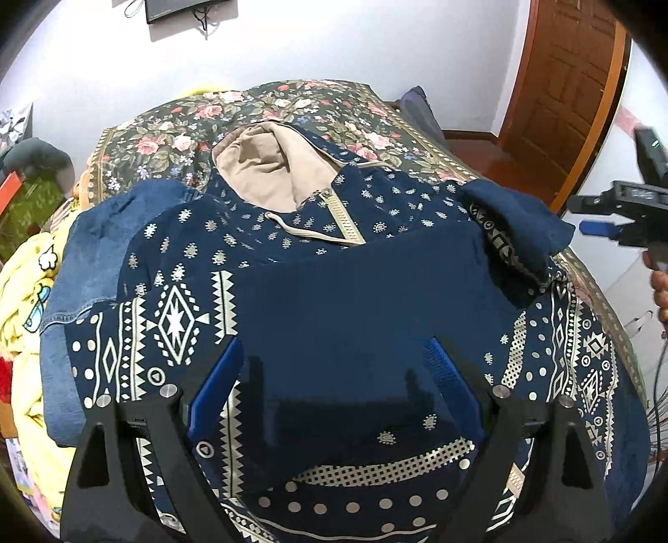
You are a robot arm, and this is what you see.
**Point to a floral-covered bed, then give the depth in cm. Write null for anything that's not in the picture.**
(x=267, y=109), 44 cm

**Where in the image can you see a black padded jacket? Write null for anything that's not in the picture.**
null

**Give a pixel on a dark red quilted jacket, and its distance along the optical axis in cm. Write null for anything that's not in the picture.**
null

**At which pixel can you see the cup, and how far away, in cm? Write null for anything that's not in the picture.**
null

